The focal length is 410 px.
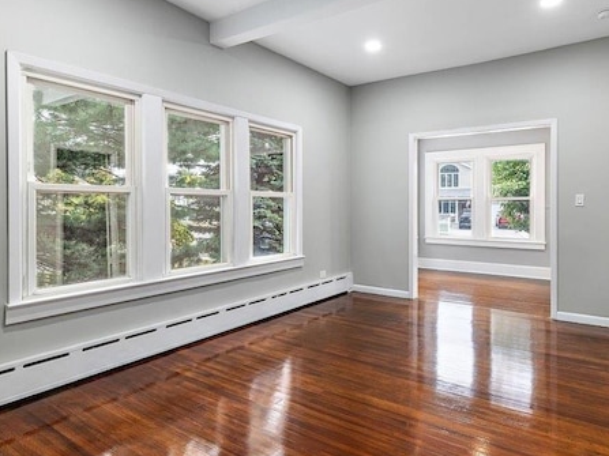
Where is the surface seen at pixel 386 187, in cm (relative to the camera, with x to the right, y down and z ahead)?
(113, -56, 547)

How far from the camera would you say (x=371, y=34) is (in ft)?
12.9

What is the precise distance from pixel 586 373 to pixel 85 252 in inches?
151

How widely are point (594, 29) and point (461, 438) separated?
3.88 meters

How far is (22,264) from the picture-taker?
279 centimetres

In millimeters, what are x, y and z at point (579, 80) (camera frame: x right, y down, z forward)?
(2882, -1540, 3953)

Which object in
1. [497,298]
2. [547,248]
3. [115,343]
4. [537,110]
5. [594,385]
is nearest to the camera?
[594,385]

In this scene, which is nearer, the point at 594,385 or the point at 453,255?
the point at 594,385

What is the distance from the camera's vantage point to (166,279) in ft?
11.7

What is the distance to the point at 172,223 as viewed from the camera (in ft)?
12.3

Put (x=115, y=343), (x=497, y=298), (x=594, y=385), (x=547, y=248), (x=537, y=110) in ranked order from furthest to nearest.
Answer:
(x=547, y=248) → (x=497, y=298) → (x=537, y=110) → (x=115, y=343) → (x=594, y=385)

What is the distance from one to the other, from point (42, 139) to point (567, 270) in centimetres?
486

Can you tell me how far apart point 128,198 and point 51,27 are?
1285mm

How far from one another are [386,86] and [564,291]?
3.33 metres

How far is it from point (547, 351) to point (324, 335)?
6.40ft

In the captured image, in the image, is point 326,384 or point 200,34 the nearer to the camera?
point 326,384

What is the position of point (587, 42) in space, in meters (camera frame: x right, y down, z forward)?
(2.93, -1.92, 3.88)

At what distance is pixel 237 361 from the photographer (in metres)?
3.38

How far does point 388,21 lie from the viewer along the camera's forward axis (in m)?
3.61

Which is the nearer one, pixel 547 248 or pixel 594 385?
pixel 594 385

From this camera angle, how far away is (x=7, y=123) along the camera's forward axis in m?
2.65

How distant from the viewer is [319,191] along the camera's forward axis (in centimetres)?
527

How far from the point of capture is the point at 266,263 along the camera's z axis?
14.7 feet
